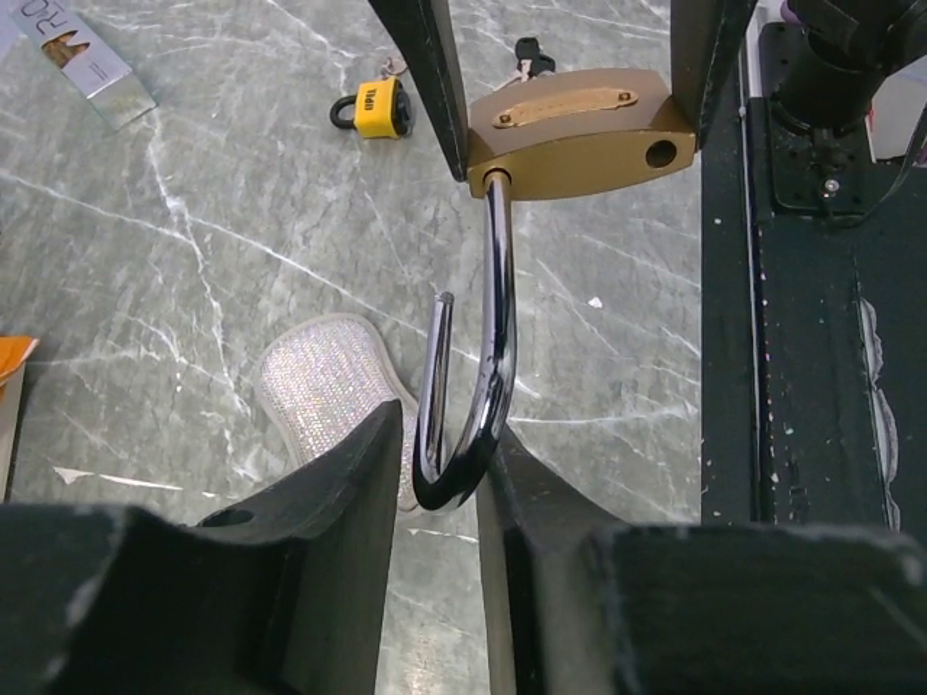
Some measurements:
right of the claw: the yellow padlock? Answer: Nope
